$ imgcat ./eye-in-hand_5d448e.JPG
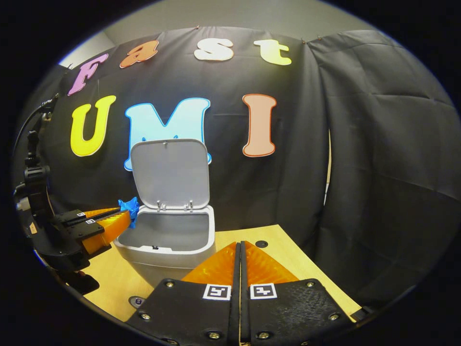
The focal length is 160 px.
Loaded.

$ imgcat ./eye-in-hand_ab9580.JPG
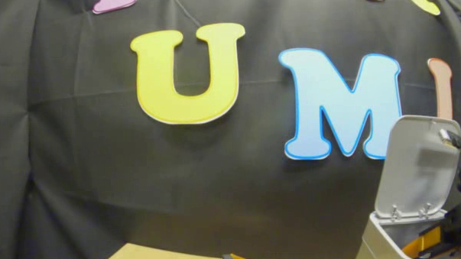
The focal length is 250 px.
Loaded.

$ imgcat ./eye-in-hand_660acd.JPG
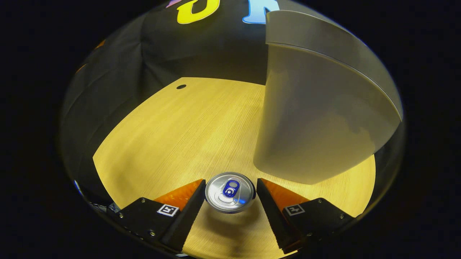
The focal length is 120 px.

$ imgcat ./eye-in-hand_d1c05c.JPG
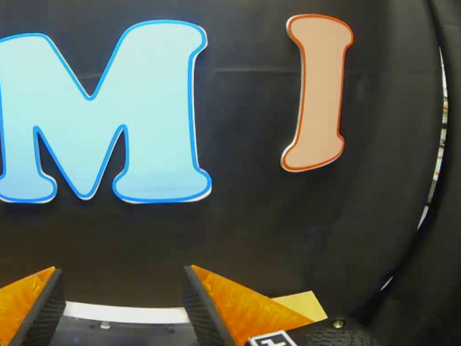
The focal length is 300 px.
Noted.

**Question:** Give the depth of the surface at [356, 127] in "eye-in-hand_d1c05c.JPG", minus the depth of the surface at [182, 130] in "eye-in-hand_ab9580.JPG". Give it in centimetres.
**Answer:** -15.6 centimetres.

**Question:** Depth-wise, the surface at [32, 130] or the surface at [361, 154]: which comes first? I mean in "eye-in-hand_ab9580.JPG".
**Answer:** The surface at [361, 154].

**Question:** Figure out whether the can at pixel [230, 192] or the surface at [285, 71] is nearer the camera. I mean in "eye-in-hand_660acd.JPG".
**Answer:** The surface at [285, 71].

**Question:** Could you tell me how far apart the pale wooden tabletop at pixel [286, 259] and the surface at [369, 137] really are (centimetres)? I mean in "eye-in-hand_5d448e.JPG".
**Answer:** 62.7 centimetres.

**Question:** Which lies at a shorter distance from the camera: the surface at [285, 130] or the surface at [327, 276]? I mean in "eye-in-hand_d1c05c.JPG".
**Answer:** The surface at [285, 130].

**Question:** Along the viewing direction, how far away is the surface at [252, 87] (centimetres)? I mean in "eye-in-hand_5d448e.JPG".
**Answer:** 55.1 centimetres.

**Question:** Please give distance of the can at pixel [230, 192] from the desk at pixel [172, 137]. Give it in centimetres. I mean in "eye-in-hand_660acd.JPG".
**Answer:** 25.9 centimetres.

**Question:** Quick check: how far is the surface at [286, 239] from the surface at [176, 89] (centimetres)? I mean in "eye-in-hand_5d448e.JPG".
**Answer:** 84.8 centimetres.

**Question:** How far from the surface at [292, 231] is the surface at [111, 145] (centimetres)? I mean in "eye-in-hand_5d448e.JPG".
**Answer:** 99.0 centimetres.

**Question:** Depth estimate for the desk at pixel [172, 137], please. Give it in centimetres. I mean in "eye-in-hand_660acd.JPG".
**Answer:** 30.3 centimetres.

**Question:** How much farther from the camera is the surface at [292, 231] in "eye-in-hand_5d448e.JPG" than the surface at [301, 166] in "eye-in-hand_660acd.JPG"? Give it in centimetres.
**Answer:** 57.7 centimetres.

